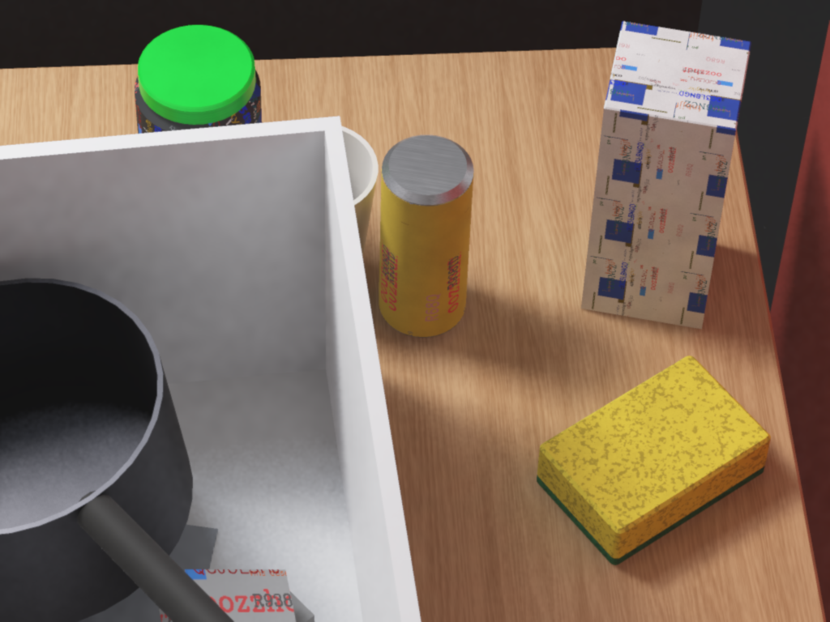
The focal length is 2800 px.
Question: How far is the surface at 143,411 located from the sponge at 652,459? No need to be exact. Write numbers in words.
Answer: twenty-nine centimetres

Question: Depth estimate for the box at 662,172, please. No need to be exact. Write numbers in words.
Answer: one hundred sixty centimetres

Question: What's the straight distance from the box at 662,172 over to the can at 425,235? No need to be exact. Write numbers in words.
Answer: fourteen centimetres

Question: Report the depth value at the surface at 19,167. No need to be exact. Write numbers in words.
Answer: one hundred forty-nine centimetres

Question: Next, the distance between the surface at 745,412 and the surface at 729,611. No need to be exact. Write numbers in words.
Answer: twelve centimetres

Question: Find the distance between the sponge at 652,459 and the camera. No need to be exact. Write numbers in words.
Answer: one hundred sixty centimetres

